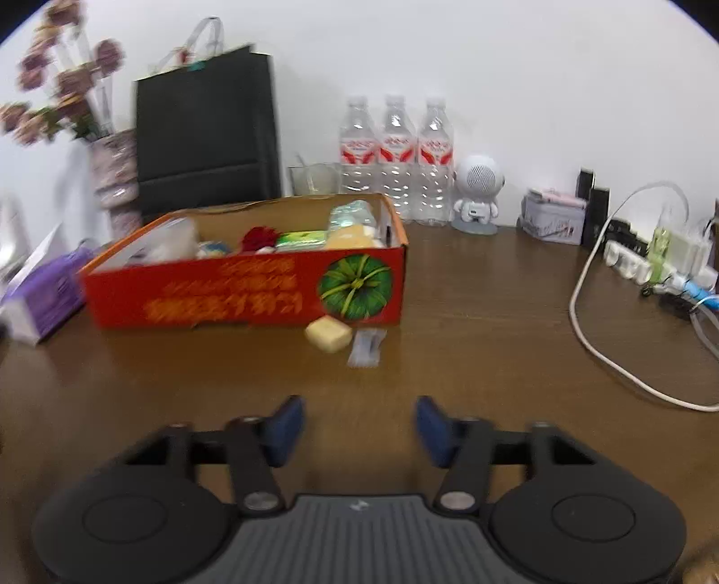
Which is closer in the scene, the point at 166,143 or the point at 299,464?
the point at 299,464

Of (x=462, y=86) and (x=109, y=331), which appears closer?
(x=109, y=331)

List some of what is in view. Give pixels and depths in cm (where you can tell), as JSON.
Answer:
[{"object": "red cardboard box", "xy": [242, 292], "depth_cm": 26.1}, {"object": "white cable", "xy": [590, 348]}, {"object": "small silvery packet", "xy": [366, 345], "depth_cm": 25.7}, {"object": "pale yellow block", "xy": [328, 332], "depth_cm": 25.4}]

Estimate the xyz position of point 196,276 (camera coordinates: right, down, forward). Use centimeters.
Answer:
(-13.6, -4.0, 25.0)

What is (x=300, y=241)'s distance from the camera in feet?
1.353

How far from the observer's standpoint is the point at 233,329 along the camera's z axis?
0.921 ft

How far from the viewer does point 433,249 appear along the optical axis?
441 mm

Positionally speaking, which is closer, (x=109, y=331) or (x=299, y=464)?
(x=299, y=464)

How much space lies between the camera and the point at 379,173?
500 mm

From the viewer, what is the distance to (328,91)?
18.52 inches

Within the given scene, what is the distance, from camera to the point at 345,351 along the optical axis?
0.828 feet

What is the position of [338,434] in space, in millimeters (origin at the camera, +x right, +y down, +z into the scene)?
(-13, 64, 187)

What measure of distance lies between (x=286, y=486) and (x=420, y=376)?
117 millimetres

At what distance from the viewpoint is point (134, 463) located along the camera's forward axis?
6.1 cm

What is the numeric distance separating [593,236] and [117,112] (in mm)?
986

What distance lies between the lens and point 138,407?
0.651 ft

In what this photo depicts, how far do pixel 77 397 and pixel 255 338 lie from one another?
0.566 ft

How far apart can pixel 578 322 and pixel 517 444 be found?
271 mm
